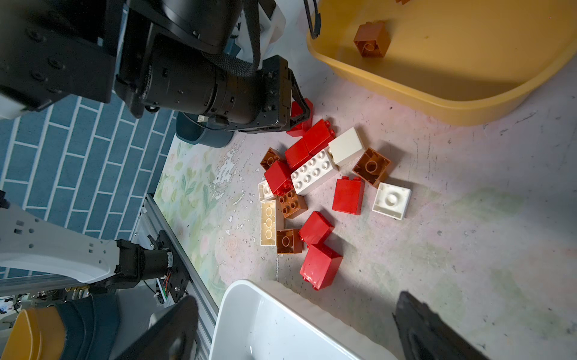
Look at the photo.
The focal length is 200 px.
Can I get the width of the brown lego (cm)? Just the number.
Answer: 4.4
